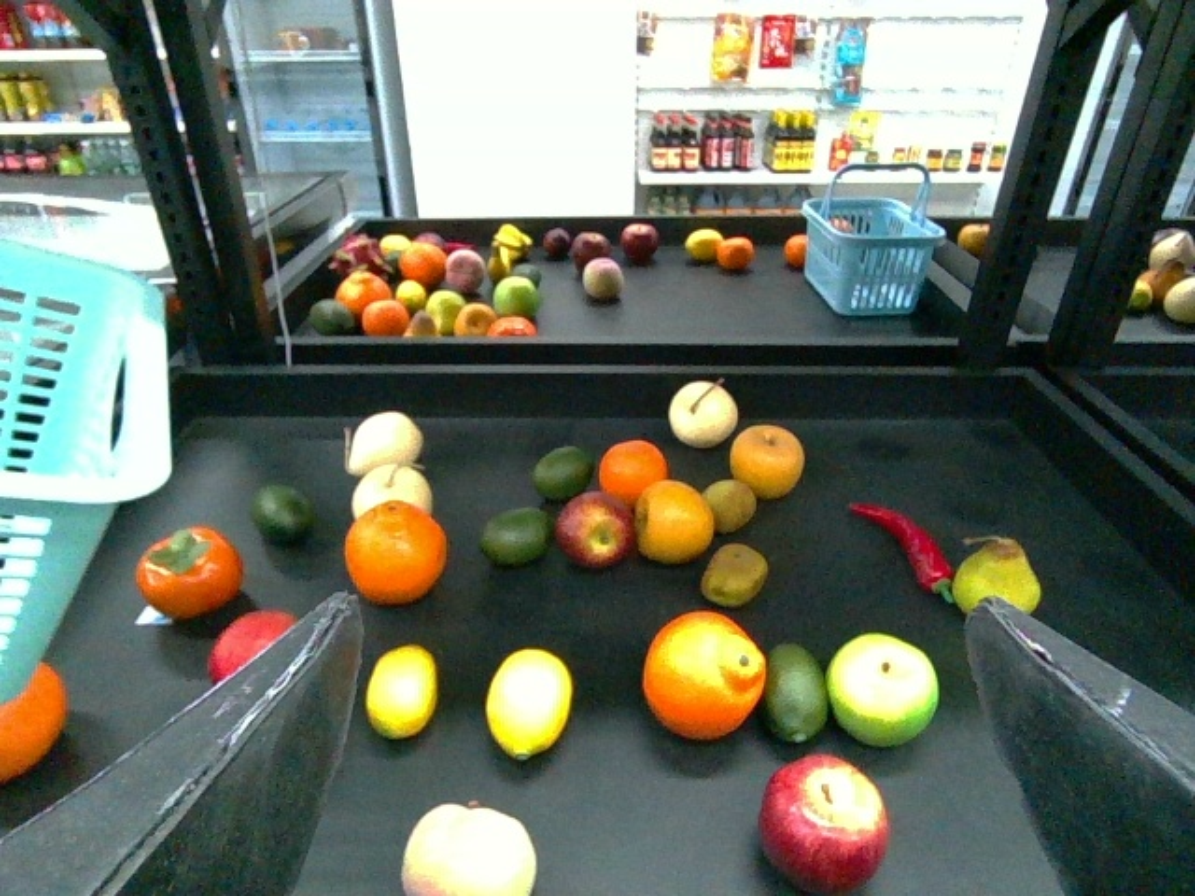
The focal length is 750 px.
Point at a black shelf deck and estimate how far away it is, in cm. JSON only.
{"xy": [1046, 469], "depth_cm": 92.3}
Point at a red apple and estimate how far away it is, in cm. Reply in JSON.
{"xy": [822, 822], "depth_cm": 46.6}
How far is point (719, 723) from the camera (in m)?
0.56
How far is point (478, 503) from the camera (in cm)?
86.4
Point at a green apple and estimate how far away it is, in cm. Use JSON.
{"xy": [882, 689], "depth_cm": 56.6}
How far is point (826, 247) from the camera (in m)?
1.42
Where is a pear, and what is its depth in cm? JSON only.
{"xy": [994, 574], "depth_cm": 68.2}
